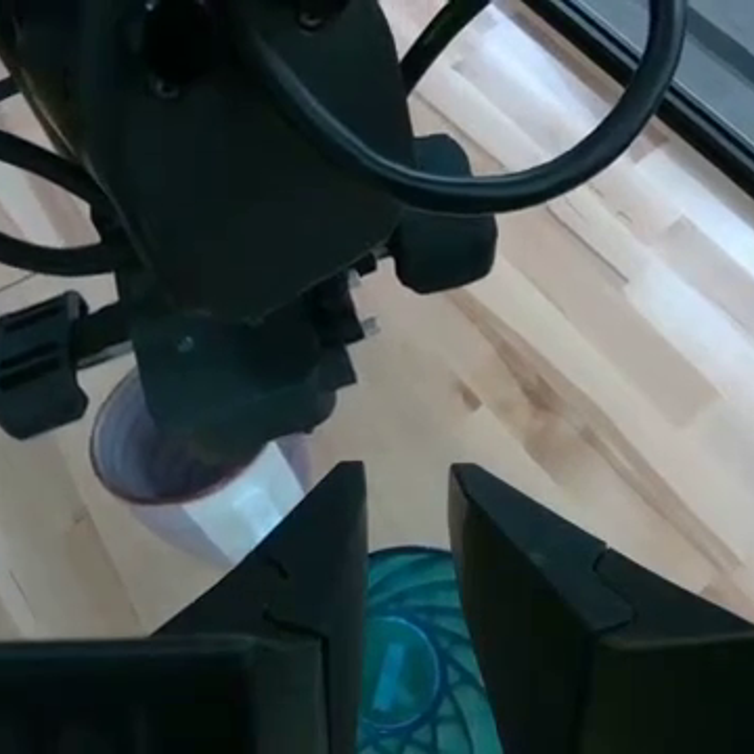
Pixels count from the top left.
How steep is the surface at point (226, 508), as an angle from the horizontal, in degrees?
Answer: ~60°.
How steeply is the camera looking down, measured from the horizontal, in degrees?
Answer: ~70°.
